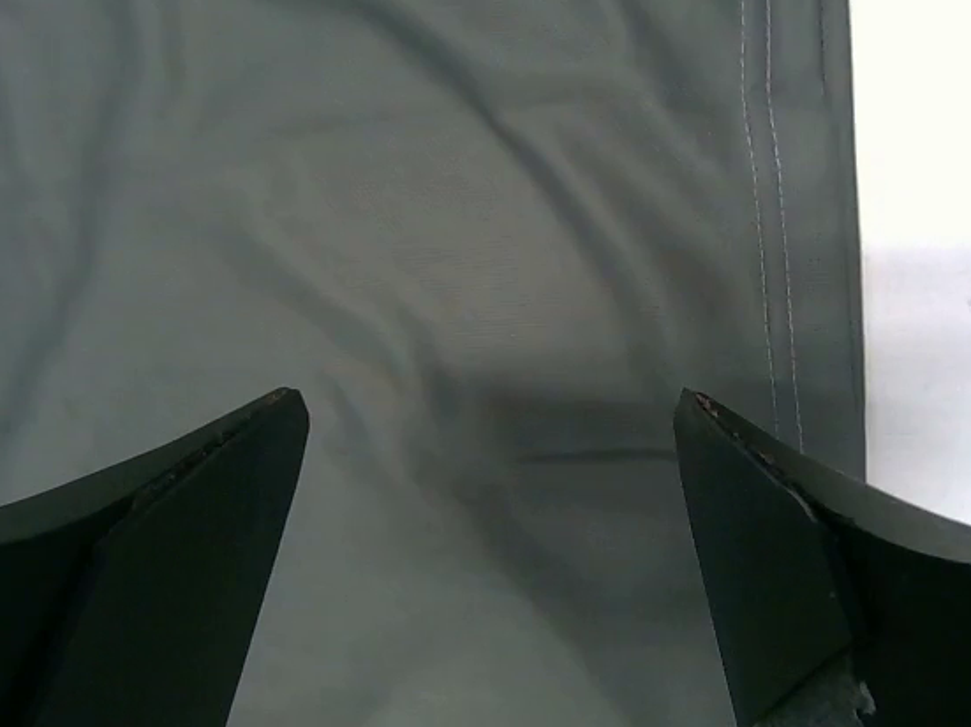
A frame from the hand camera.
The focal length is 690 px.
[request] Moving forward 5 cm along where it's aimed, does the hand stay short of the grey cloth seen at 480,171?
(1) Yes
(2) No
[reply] 1
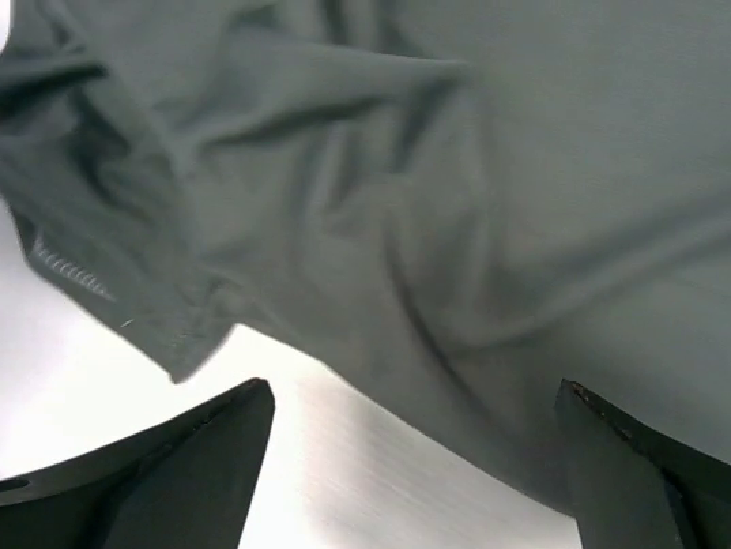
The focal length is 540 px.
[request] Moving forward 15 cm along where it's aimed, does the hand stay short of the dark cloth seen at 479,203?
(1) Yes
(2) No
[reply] 2
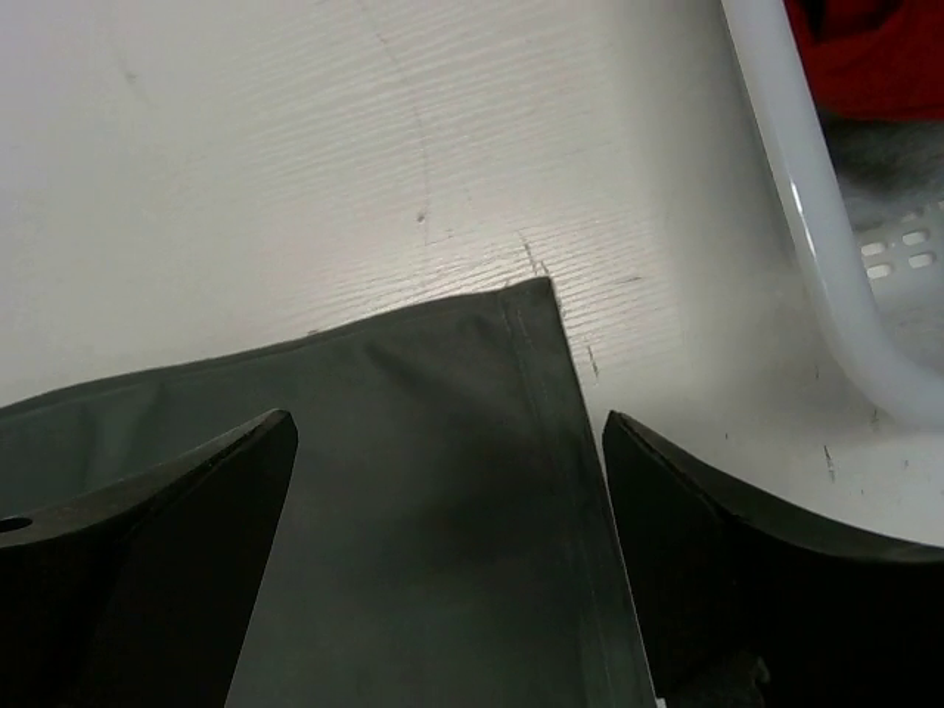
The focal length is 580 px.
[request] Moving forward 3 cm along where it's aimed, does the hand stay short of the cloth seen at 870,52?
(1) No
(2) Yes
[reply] 2
